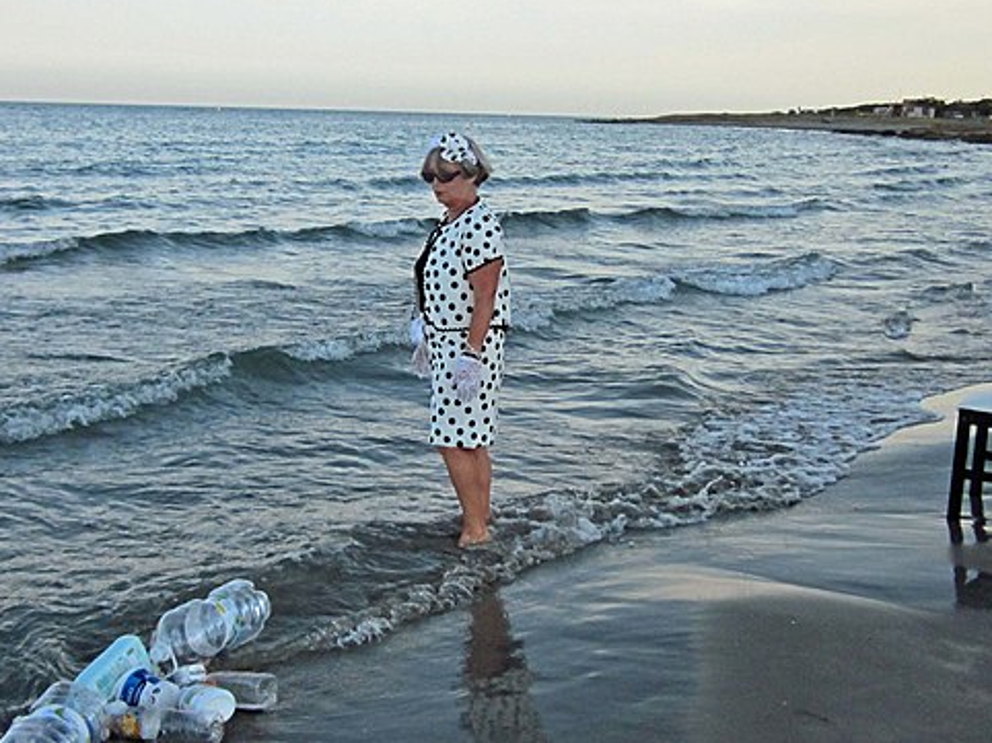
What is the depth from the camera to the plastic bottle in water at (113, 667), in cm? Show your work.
Edges: (79, 686), (139, 636)
Actual span parallel to the image plane ≈ 27.9 cm
Span in pixels = √((139 - 79)² + (686 - 636)²) = 78 px
Focal length ≈ 1310 px
Depth = focal length × actual span / span in pixels = 1310 × 27.9 / 78 = 468.6 cm
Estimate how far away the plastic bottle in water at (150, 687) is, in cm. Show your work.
Edges: (120, 690), (180, 690)
Actual span parallel to the image plane ≈ 20.5 cm
Span in pixels = 180 - 120 = 60 px
Depth = focal length × actual span / span in pixels = 1310 × 20.5 / 60 = 447.6 cm
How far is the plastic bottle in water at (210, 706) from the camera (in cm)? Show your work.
Edges: (179, 697), (235, 711)
Actual span parallel to the image plane ≈ 19.5 cm
Span in pixels = √((235 - 179)² + (711 - 697)²) = 58 px
Depth = focal length × actual span / span in pixels = 1310 × 19.5 / 58 = 440.4 cm
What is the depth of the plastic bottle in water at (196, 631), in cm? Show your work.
Edges: (152, 634), (231, 634)
Actual span parallel to the image plane ≈ 31.5 cm
Span in pixels = 231 - 152 = 79 px
Depth = focal length × actual span / span in pixels = 1310 × 31.5 / 79 = 522.3 cm
